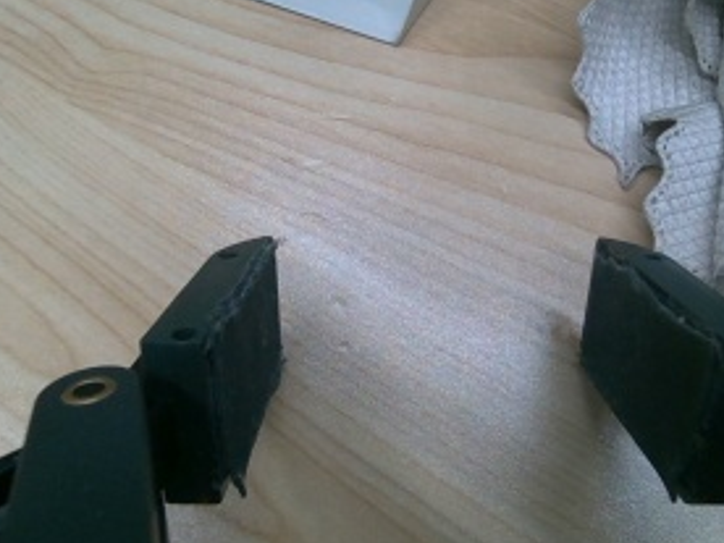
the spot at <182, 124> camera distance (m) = 0.14
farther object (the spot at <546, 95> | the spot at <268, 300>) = spot at <546, 95>
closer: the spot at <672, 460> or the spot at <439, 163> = spot at <672, 460>
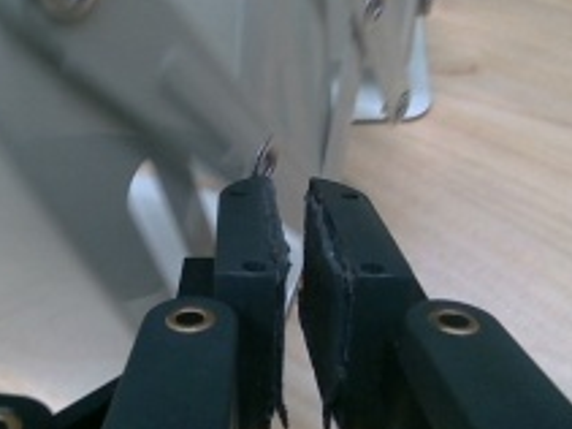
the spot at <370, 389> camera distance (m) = 0.08
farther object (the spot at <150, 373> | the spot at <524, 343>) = spot at <524, 343>
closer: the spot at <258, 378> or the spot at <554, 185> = spot at <258, 378>
